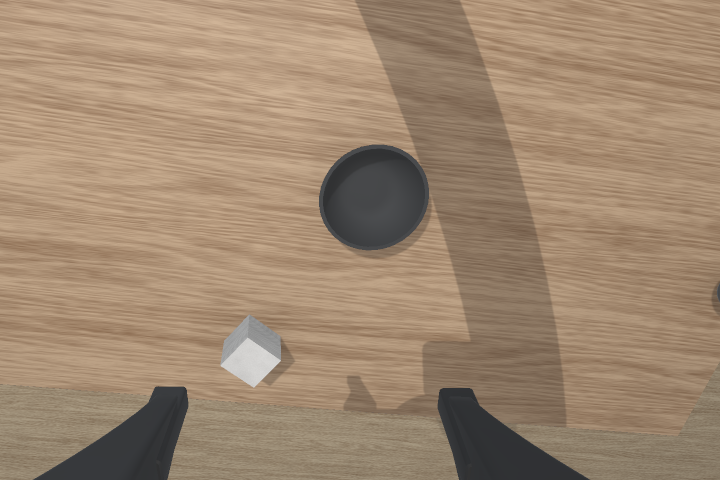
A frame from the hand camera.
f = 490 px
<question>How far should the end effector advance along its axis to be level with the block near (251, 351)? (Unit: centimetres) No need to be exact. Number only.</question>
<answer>21</answer>
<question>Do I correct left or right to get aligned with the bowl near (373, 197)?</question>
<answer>right</answer>
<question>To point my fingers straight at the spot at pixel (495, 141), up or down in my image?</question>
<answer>up</answer>
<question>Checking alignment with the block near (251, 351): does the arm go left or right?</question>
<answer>left</answer>
